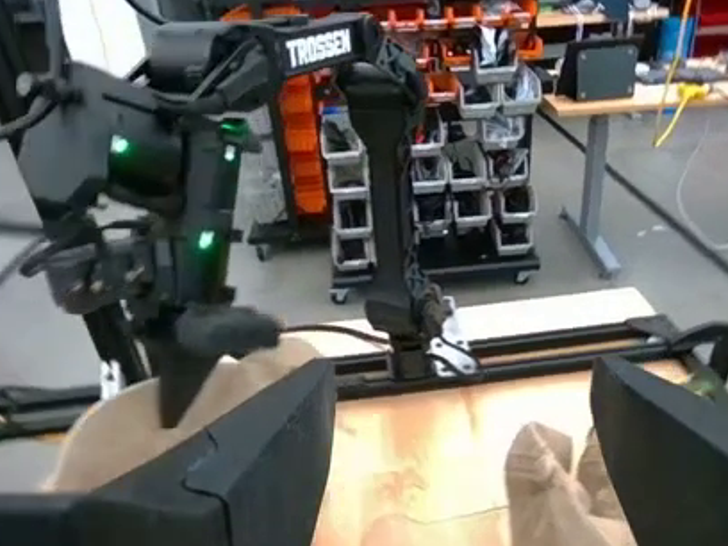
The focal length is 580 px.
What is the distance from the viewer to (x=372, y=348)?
85.5 centimetres

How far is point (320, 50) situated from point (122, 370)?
0.475 metres

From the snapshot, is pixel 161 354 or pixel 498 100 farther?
pixel 498 100

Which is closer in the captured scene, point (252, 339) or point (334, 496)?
point (252, 339)

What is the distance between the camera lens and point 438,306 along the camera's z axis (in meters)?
0.746

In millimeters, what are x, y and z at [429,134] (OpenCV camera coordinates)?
(272, -566, 2347)

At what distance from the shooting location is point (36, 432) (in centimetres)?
78.0

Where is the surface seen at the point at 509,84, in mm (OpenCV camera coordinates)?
(570, -732, 2203)

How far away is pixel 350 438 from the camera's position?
72.0 cm

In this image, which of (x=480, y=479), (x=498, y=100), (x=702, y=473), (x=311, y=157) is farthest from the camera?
(x=311, y=157)

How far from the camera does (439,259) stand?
98.92 inches

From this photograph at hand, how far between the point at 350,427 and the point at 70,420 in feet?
1.225

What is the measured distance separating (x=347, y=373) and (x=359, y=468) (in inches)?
6.42

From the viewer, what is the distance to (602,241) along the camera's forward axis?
8.754 ft

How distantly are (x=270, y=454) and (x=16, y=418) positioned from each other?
0.889 meters

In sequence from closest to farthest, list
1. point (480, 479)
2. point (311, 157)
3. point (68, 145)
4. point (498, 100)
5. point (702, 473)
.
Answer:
point (702, 473), point (68, 145), point (480, 479), point (498, 100), point (311, 157)

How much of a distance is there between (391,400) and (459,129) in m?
1.841

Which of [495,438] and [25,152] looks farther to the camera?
[495,438]

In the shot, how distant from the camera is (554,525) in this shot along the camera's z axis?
35.3 cm

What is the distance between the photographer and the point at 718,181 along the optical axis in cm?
327.8

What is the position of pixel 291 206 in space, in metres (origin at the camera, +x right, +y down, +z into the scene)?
(-0.361, -0.340, 2.966)

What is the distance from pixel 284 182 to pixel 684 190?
2.296 meters

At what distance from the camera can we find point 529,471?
0.398 meters
